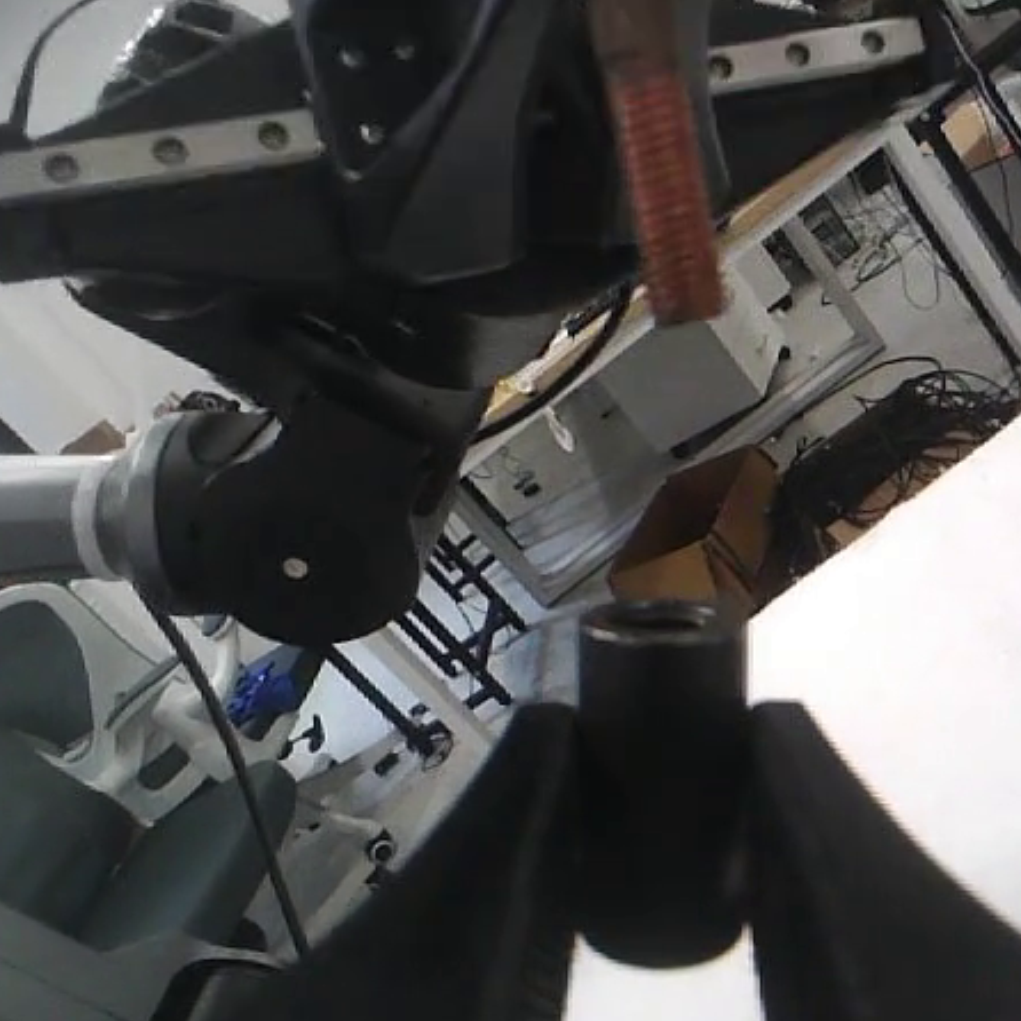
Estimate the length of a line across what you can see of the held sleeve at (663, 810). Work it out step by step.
True span ≈ 3.4 cm
Edge pixels: (663, 600), (663, 967)
Span in pixels = 967 − 600 = 367 px
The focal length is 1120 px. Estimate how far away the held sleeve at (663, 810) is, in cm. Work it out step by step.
Depth = focal length × true span ÷ span in pixels = 1120 × 3.4 ÷ 367 = 10.4 cm
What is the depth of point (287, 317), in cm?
24.2
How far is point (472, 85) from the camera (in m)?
0.14
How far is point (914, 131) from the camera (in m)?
1.96
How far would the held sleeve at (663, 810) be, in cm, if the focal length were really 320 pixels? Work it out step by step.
Depth = focal length × true span ÷ span in pixels = 320 × 3.4 ÷ 367 = 3.0 cm
